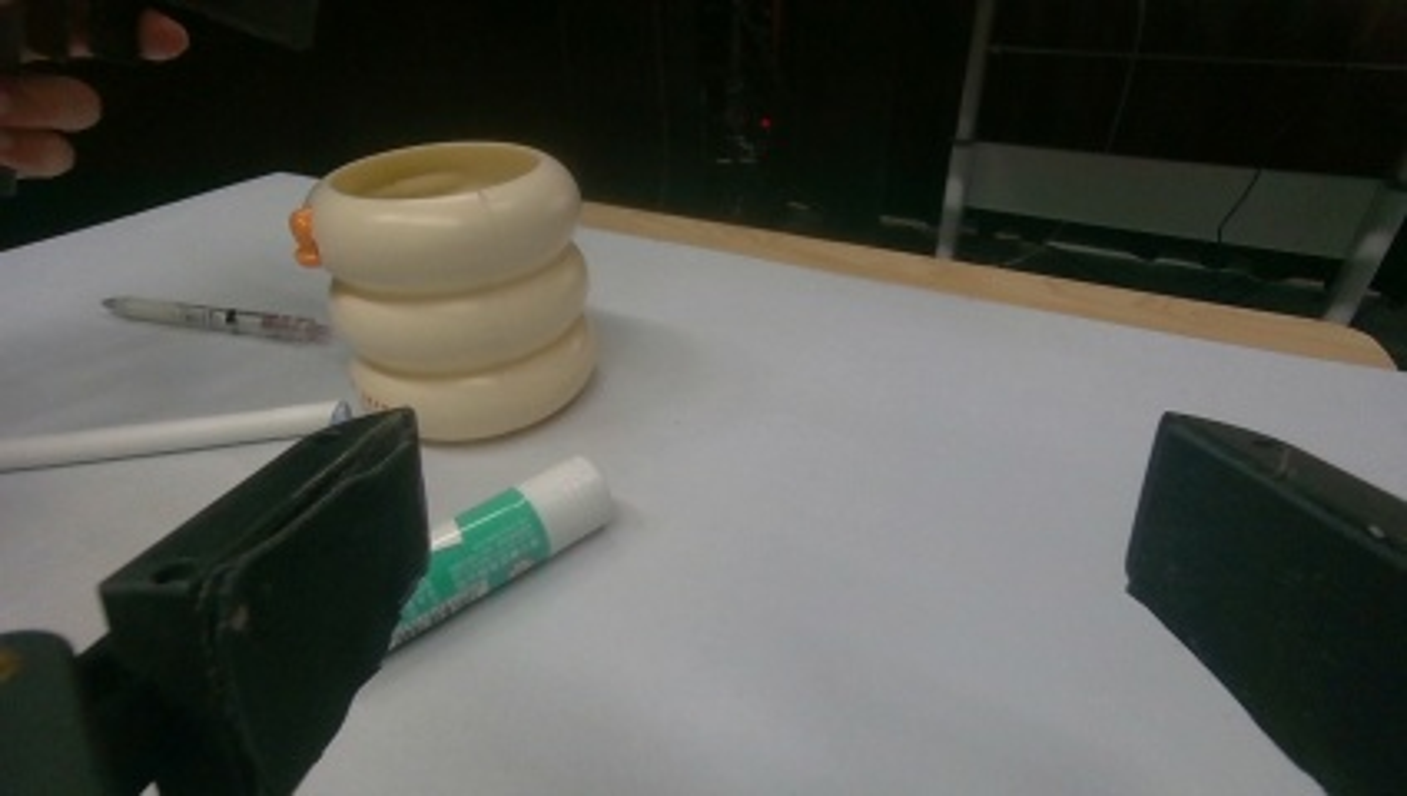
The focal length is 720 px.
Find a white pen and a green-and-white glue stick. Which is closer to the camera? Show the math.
White pen: at (220, 320), depth ~ 37.6 cm
Green-and-white glue stick: at (535, 519), depth ~ 22.4 cm
Compare the depths: 22.4 < 37.6
Closer to the camera: green-and-white glue stick
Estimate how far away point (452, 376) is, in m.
0.270
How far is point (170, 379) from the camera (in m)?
0.341
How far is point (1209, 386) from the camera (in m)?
0.313
